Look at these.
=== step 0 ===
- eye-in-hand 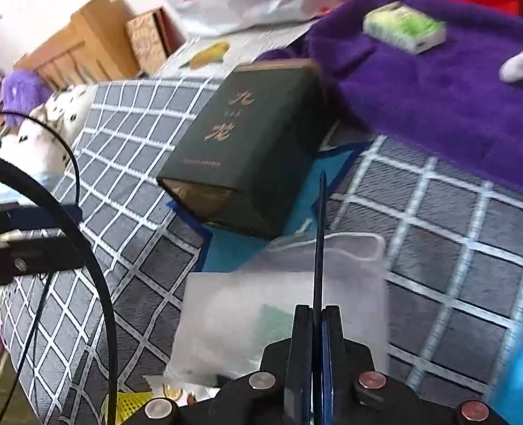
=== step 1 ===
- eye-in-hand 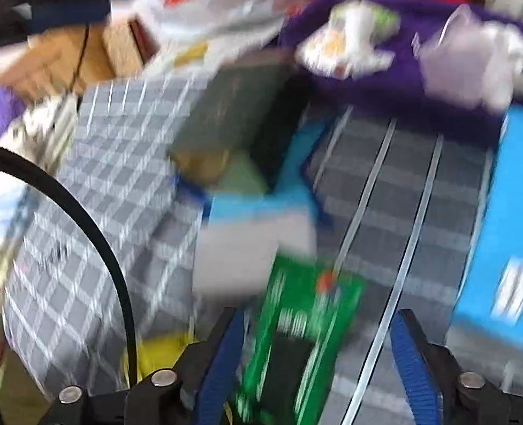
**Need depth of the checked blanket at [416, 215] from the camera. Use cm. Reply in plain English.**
From the viewpoint of this photo, the checked blanket at [416, 215] is 21.4 centimeters away.

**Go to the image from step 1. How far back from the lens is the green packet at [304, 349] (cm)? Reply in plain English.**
Measured from the camera, the green packet at [304, 349] is 17.5 centimeters away.

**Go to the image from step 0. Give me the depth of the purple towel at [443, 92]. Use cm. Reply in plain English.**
Looking through the camera, the purple towel at [443, 92] is about 22.7 centimeters away.

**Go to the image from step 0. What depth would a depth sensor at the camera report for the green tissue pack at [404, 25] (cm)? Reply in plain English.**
The camera is separated from the green tissue pack at [404, 25] by 26.8 centimeters.

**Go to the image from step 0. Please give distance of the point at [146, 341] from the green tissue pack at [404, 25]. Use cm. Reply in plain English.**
The 3D distance between the point at [146, 341] and the green tissue pack at [404, 25] comes to 35.9 centimeters.

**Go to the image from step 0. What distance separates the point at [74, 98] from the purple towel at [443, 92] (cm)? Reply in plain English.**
The distance from the point at [74, 98] to the purple towel at [443, 92] is 137.0 centimeters.

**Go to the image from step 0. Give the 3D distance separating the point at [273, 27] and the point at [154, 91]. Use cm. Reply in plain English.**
The vector from the point at [273, 27] to the point at [154, 91] has a length of 18.6 centimeters.

